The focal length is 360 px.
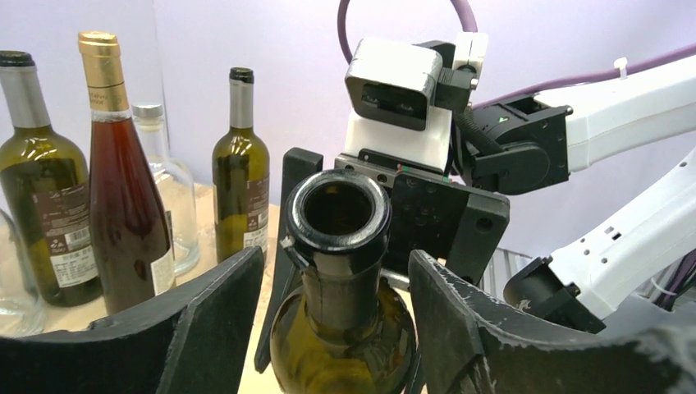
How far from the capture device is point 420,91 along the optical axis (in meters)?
0.159

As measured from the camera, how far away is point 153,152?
450mm

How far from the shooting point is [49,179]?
14.39 inches

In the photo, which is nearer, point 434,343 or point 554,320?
point 434,343

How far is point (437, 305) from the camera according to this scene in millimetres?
100

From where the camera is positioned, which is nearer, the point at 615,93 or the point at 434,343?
the point at 434,343

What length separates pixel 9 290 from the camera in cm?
37.6

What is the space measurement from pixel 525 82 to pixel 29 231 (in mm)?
688

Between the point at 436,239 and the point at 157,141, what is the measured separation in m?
0.394

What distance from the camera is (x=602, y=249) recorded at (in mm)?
342

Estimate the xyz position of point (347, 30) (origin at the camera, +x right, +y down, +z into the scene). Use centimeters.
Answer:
(-0.9, -29.1, 61.3)

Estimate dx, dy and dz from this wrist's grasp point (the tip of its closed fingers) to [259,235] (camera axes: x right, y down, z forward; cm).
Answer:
(-12.5, 2.9, 35.6)

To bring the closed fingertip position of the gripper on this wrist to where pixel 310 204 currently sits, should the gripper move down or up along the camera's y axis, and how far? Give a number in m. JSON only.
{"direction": "up", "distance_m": 0.023}

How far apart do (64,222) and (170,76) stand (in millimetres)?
483

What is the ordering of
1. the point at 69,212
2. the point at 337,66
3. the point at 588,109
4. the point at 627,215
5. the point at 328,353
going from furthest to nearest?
the point at 337,66 > the point at 69,212 > the point at 627,215 > the point at 588,109 > the point at 328,353

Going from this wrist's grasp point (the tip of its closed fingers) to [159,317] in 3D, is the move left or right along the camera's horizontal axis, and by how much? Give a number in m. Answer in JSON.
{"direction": "left", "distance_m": 0.035}

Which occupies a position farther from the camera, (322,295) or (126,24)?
(126,24)

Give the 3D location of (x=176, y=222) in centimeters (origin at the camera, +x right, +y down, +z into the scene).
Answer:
(-23.7, 3.3, 47.5)

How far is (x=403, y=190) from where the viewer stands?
19.7 centimetres

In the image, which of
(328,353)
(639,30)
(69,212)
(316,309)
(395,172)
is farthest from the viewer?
(639,30)

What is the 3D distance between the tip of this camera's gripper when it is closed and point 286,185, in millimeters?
72

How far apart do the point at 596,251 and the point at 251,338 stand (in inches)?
15.54

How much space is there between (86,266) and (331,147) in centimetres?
44.0

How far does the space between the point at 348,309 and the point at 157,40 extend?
32.56 inches

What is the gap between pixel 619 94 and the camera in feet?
0.848

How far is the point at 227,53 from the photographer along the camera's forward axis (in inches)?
27.55

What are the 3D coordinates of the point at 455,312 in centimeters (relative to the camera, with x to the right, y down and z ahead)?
(2.4, 2.7, 8.4)
